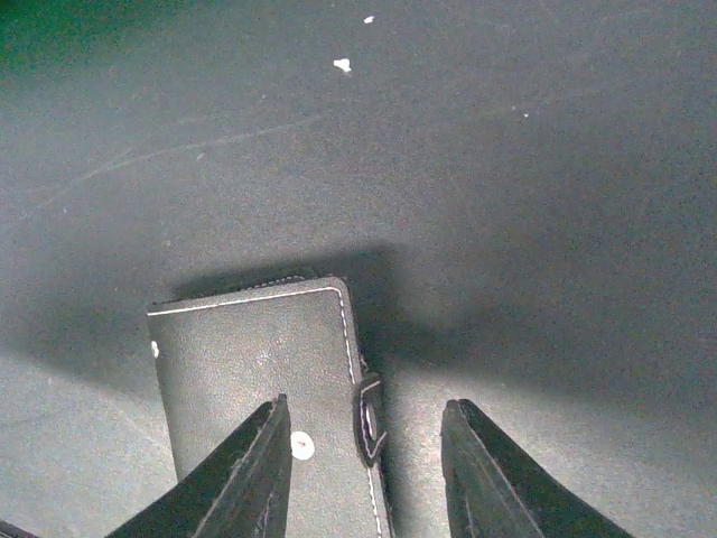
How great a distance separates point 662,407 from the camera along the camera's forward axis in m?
0.135

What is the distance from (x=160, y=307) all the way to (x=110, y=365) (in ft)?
0.181

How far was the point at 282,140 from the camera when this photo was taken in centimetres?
16.8

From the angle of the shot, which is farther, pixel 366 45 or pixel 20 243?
pixel 20 243

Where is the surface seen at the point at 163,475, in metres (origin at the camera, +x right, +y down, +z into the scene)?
(-0.081, 0.087, 0.184)

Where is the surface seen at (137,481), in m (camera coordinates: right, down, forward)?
(-0.094, 0.091, 0.188)

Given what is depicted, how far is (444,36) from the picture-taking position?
15.1cm

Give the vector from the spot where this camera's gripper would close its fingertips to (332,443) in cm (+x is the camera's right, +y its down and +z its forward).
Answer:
(-1.0, 2.2, 4.4)

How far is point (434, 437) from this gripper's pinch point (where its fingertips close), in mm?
69

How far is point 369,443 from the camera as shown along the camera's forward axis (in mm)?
137

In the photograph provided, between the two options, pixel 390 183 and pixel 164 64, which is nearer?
pixel 390 183

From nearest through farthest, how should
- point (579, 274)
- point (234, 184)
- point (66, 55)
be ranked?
1. point (579, 274)
2. point (234, 184)
3. point (66, 55)

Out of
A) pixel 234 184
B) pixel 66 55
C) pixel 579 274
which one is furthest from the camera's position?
pixel 66 55

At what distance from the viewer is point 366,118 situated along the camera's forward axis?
0.159 metres

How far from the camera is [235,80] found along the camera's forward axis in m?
0.172

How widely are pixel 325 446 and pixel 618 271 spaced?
10.9cm

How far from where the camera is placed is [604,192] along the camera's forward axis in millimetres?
139

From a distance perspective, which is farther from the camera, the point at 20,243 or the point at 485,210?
the point at 20,243

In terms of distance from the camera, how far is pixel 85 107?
0.192m

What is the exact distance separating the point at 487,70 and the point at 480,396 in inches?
4.37

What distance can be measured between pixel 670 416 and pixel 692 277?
4.4 centimetres

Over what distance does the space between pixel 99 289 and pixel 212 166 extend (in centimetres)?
7.7

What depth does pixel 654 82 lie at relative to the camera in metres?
0.135

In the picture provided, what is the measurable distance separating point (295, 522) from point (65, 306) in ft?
0.460

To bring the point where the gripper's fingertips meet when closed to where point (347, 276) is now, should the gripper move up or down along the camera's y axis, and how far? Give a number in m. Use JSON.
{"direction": "up", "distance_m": 0.031}

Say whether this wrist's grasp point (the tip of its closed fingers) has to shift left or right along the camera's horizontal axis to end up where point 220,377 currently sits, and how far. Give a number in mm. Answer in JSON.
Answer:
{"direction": "left", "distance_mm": 49}

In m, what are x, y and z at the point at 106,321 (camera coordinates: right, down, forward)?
(-0.108, 0.022, 0.191)
